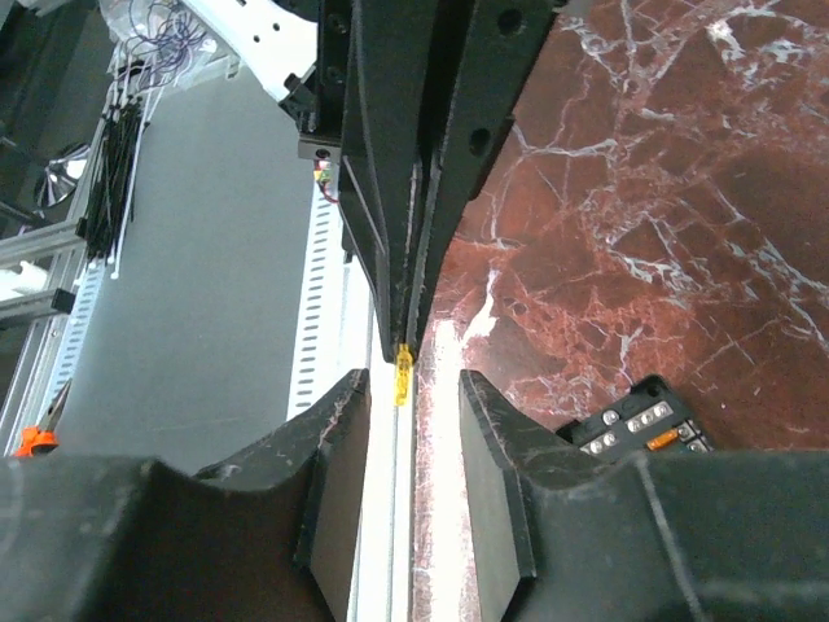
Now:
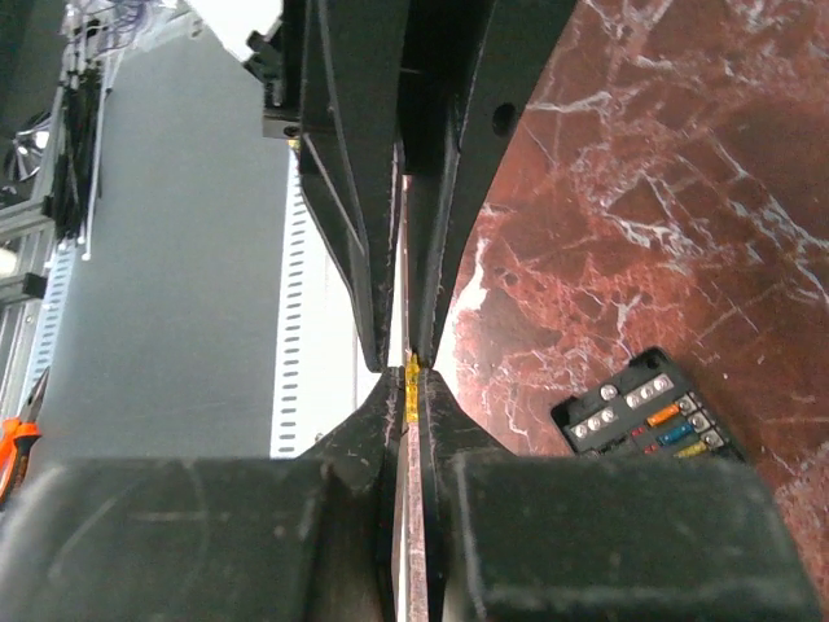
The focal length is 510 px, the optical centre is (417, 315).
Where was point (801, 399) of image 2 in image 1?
[796, 430]
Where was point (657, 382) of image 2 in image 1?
[657, 409]
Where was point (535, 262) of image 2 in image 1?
[543, 293]
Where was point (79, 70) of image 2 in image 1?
[121, 105]
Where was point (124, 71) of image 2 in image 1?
[163, 107]
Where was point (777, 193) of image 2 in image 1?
[772, 236]
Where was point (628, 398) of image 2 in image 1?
[629, 423]
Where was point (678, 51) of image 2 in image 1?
[679, 105]
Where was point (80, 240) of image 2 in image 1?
[110, 260]
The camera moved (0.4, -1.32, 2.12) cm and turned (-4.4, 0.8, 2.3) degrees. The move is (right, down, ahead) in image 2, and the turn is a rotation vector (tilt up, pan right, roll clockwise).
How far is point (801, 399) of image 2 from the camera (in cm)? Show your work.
Match in image 1: (796, 430)
Lens distortion: small
Without the rotation = (796, 430) rotated by (4.4, -0.8, -2.3) degrees = (784, 374)
Shift in y = 374 − 399 = -25 px
Pixels from centre = 374 − 315 = 59 px
Depth = (focal length × move down − pixels from centre × move ahead) ÷ shift = (510 × (-1.32) − 59 × 2.12) ÷ (-25) = (-673.2 − 125.08) ÷ (-25) = -798.28 ÷ (-25) = 31.9 cm
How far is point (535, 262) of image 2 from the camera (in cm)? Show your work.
Match in image 1: (543, 293)
Lens distortion: small
Without the rotation = (543, 293) rotated by (4.4, -0.8, -2.3) degrees = (535, 249)
Shift in y = 249 − 262 = -13 px
Pixels from centre = 249 − 315 = -66 px
Depth = (focal length × move down − pixels from centre × move ahead) ÷ shift = (510 × (-1.32) − (-66) × 2.12) ÷ (-13) = (-673.2 − (-139.92)) ÷ (-13) = -533.28 ÷ (-13) = 41.0 cm
